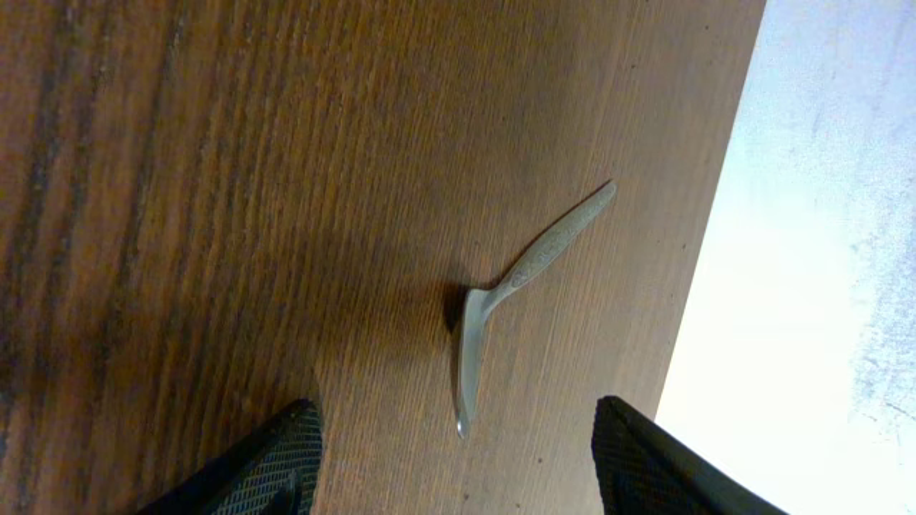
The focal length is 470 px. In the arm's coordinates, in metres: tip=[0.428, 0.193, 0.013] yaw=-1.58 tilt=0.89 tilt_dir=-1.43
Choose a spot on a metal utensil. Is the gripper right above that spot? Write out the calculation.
Metal utensil: at (481, 301)
Where the gripper would land: (371, 376)
Error right in the picture ~ 0.040 m
Error up in the picture ~ 0.007 m
Picture right, in the arm's axes = (cos(yaw), sin(yaw)) = (cos(-1.58), sin(-1.58)) = (-0.009, -1.000)
Picture up, in the arm's axes = (-sin(yaw), cos(yaw)) = (1.000, -0.009)
Move = error right * picture right + error up * picture up = 0.040 * (-0.009, -1.000) + 0.007 * (1.000, -0.009) = (0.007, -0.040) m
New position = tip + move = (0.428, 0.193) + (0.007, -0.040) = (0.435, 0.153) m
Distance to move = sqrt(0.007**2 + (-0.040)**2) = 0.041 m
Lined up (within 0.02 m)? 0.041 >= 0.02, so no
